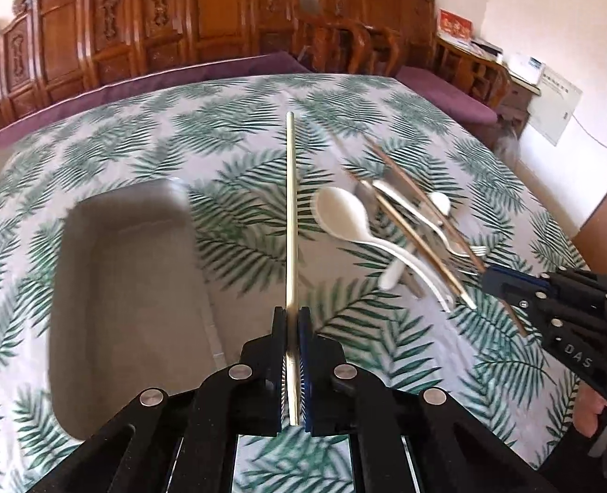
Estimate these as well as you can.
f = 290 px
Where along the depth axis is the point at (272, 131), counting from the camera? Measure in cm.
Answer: 39.2 cm
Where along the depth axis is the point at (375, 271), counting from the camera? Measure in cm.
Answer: 25.7 cm
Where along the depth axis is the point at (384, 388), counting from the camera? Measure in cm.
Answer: 7.2 cm
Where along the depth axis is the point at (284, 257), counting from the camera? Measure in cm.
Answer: 25.6 cm
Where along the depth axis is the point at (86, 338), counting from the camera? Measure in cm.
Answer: 17.4 cm
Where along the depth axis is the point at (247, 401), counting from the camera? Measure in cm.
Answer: 7.1 cm
